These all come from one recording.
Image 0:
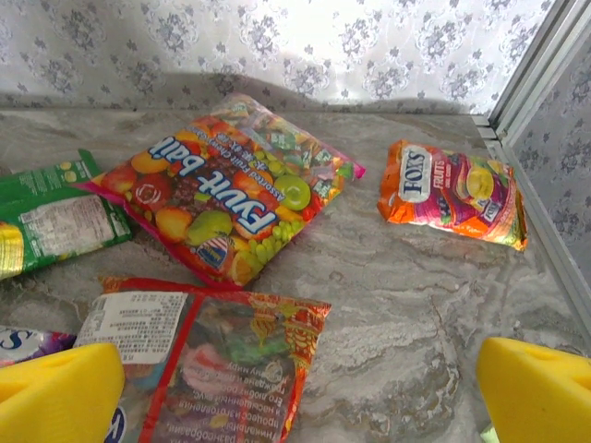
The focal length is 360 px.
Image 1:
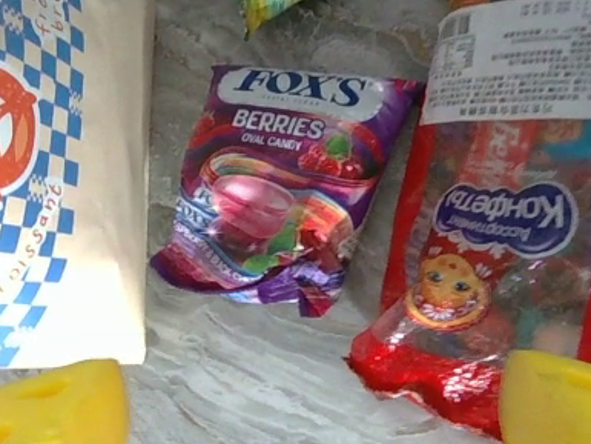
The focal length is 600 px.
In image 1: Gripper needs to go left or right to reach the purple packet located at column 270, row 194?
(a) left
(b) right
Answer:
a
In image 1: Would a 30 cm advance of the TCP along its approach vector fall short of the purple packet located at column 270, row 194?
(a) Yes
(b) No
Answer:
b
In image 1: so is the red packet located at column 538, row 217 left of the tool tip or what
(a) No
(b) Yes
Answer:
a
